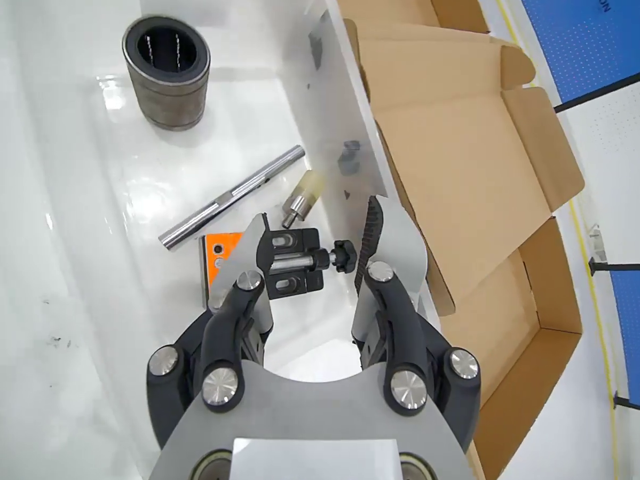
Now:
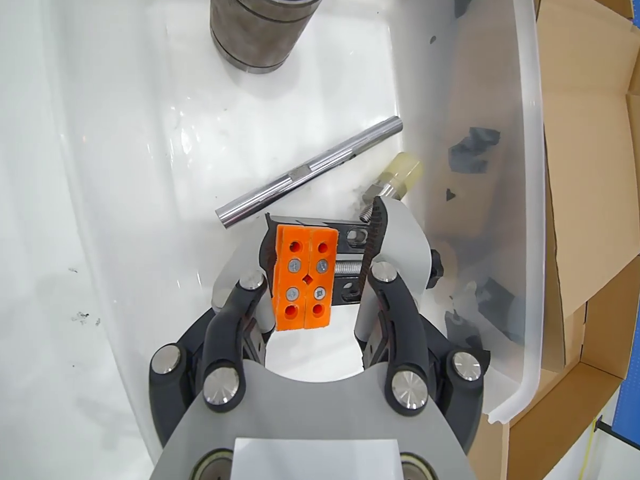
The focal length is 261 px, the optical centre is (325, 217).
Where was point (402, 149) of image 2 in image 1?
[309, 168]
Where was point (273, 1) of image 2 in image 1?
[168, 85]
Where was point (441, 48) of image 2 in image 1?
[315, 92]
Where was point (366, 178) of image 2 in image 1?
[283, 194]
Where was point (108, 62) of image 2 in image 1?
[63, 140]
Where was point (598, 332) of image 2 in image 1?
[543, 294]
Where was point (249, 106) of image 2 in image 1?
[176, 155]
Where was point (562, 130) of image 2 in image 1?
[437, 130]
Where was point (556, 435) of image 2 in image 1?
[524, 396]
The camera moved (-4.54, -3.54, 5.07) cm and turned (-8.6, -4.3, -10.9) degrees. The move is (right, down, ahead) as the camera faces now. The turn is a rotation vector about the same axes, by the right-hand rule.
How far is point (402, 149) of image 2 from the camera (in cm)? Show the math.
Match in image 1: (309, 168)
Lens distortion: small
Without the rotation = (309, 168) rotated by (8.6, 4.3, 10.9) degrees = (342, 126)
Shift in x = 342 - 402 = -60 px
Pixels from centre = 342 - 325 = 17 px
Depth = (focal length · move right - pixels from centre · move ahead) / shift = (261 · (-4.54) - 17 · 5.07) / (-60) = (-1184.94 - 86.19) / (-60) = -1271.13 / (-60) = 21.2 cm
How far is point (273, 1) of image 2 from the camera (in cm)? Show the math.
Match in image 1: (168, 85)
Lens distortion: too large to triangulate
Depth ≈ 10.5 cm
